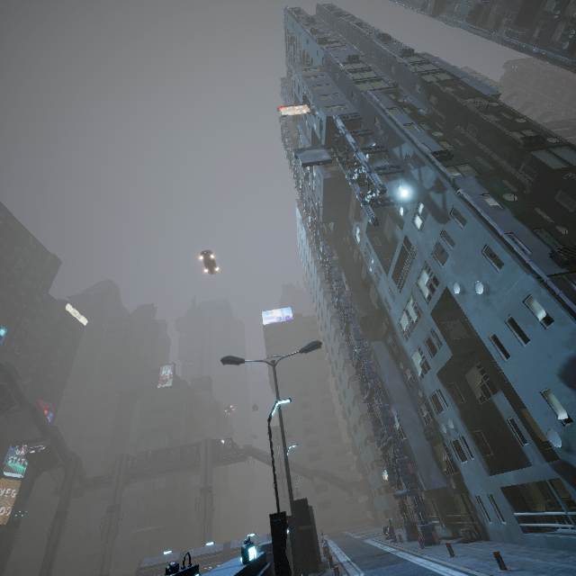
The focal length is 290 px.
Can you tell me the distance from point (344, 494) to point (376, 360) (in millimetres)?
50537

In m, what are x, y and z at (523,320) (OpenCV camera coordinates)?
(9.86, 1.38, 12.07)

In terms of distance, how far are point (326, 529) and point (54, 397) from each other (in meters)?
66.5

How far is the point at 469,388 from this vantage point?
61.8 feet

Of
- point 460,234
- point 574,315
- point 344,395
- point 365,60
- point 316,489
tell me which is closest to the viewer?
point 574,315

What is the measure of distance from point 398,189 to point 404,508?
25.6 meters

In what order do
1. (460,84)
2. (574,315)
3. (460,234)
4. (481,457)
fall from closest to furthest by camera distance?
(574,315), (460,234), (481,457), (460,84)

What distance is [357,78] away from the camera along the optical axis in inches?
1051

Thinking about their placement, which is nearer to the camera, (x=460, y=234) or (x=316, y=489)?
(x=460, y=234)

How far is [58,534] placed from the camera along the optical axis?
152ft

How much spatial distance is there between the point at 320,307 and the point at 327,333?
6.23 meters

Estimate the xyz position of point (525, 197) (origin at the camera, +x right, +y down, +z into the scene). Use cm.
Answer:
(1396, -532, 1695)

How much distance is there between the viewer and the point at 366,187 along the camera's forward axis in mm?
28594

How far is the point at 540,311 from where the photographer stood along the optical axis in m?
11.3

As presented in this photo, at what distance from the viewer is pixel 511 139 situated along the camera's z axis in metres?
18.3

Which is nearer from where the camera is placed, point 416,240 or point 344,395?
point 416,240

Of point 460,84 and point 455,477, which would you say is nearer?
point 455,477

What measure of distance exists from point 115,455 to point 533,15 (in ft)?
368

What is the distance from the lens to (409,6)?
53594mm

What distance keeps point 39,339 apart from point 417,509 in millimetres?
83331

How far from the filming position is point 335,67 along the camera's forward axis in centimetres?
3017

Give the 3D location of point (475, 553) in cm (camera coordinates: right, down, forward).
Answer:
(938, 1330, 1440)

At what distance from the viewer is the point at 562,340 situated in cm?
1051
